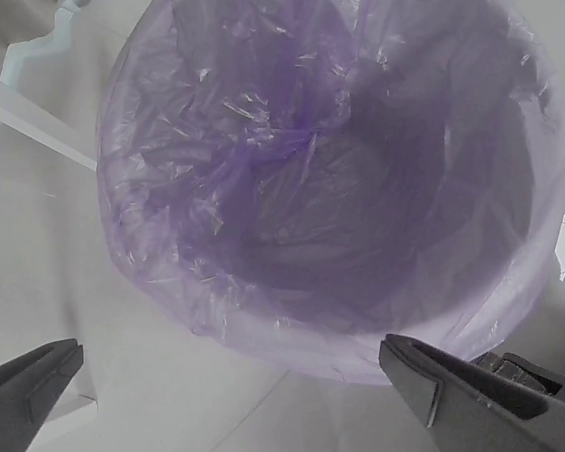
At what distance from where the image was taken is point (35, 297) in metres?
0.380

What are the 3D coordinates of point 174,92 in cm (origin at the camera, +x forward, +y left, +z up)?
(16.1, 5.9, 7.4)

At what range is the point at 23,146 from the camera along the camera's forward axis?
0.426 metres

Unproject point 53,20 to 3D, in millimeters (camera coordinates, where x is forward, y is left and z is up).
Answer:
(437, 433, 397)

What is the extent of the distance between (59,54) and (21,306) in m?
0.459

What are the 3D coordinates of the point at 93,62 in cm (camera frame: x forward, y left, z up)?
(43.7, 31.4, 27.7)

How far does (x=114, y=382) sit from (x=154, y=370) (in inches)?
2.49

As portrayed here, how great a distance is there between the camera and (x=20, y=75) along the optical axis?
45.6 centimetres

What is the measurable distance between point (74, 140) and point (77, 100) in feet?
0.615

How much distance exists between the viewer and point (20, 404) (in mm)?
56

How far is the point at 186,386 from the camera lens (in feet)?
1.135

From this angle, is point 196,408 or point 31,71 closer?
point 196,408

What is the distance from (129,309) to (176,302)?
282 millimetres

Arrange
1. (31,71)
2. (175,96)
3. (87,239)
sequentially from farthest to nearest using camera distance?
(31,71) > (87,239) > (175,96)

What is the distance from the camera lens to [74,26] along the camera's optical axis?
459 mm

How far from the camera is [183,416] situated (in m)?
0.340

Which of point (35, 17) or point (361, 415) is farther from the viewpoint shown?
point (35, 17)

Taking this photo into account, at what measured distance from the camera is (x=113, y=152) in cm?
13.9

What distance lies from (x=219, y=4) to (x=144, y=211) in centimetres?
12.7

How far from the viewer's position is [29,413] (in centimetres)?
6.0

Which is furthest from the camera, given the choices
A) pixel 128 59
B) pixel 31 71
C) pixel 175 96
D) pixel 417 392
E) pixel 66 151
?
pixel 31 71

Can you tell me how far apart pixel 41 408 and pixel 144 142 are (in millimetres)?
126
